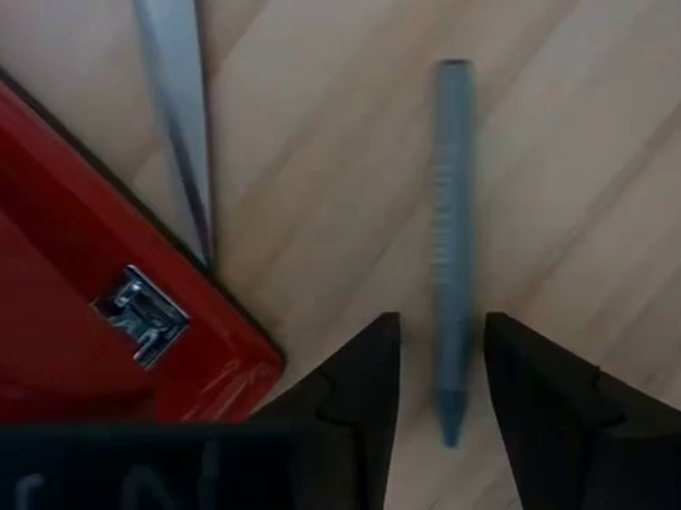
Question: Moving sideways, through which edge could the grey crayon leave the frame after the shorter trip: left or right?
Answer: right

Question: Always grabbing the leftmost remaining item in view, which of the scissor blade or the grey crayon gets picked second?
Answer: the grey crayon

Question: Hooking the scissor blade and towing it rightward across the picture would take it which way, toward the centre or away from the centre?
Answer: toward the centre

